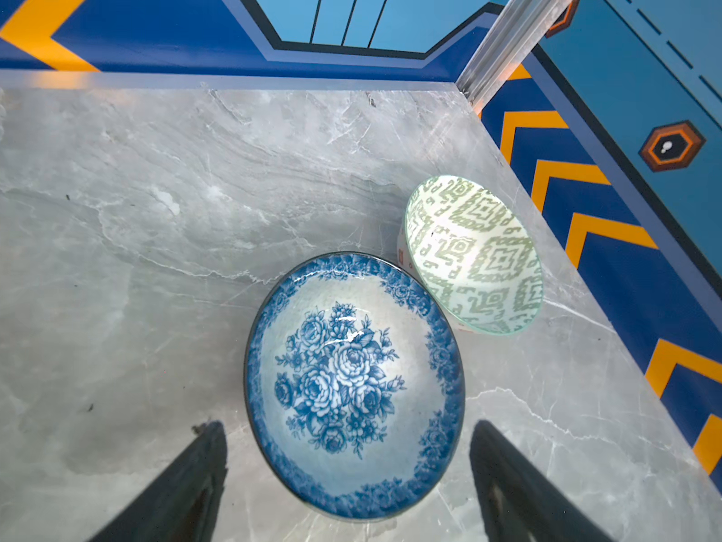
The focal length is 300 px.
Would turning the camera left reduce the error in centring the pale green patterned bowl at 475,253? Answer in JSON. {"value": "no"}
Would cropping away the right half of this picture keep the part of the pale green patterned bowl at 475,253 in view? Answer in JSON. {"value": "no"}
